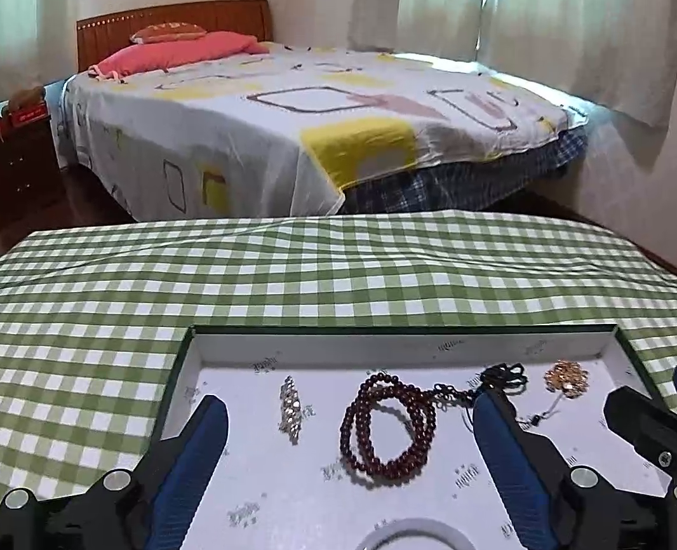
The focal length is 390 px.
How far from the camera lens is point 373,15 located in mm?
1731

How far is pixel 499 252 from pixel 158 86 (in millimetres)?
1082

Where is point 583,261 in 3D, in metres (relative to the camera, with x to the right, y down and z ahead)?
(0.316, -0.021, 0.432)

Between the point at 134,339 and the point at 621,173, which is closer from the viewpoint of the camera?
the point at 134,339

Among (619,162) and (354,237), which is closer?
(354,237)

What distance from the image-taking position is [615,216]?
1391 mm

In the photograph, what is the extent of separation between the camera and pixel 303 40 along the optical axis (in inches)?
88.70

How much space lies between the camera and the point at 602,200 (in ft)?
4.624

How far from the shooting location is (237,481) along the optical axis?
0.632ft

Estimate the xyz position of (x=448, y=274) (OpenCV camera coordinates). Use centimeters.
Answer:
(9.9, -0.1, 34.2)

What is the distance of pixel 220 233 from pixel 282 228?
7.9 cm

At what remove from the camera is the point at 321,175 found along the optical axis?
48.4 centimetres

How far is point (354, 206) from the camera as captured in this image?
0.559 metres

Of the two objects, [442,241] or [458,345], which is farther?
[442,241]

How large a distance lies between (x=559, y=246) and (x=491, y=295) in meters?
0.214

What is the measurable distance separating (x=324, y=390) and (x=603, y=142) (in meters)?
1.672

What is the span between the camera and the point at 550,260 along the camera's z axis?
43.3 cm
